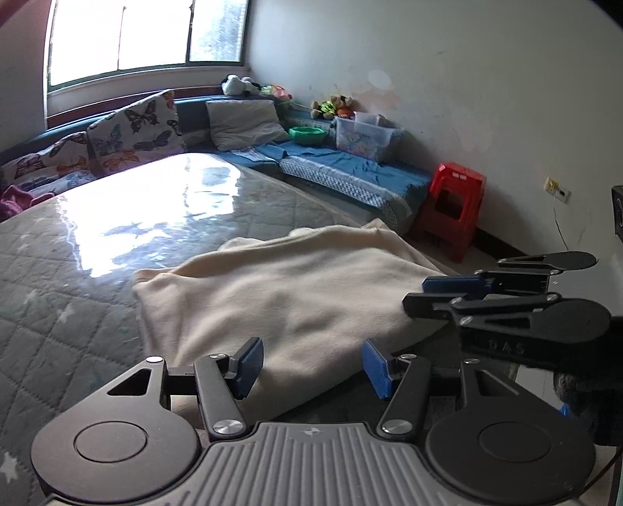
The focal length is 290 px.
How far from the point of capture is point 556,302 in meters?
0.120

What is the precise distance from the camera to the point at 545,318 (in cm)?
11.1

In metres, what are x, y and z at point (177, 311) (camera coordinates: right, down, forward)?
(-0.091, 0.024, 0.180)

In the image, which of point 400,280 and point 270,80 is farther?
point 270,80

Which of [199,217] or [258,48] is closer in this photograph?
[199,217]

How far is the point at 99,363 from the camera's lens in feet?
0.536

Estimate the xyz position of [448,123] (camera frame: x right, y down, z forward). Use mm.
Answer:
(887, -1005, 1578)

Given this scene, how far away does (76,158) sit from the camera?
1147 millimetres

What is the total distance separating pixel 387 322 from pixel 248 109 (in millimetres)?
2196

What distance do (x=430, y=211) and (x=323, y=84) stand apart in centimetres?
143.7

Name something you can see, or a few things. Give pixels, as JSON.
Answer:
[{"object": "clear plastic storage box", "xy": [366, 134]}]

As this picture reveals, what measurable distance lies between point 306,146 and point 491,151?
1254 mm

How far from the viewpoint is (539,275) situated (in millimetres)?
154

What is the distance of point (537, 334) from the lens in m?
0.104

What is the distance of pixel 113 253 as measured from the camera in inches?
10.42

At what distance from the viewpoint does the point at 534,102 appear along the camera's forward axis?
1.116m

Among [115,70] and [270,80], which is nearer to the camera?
[115,70]

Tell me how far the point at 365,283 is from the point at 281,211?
0.190m
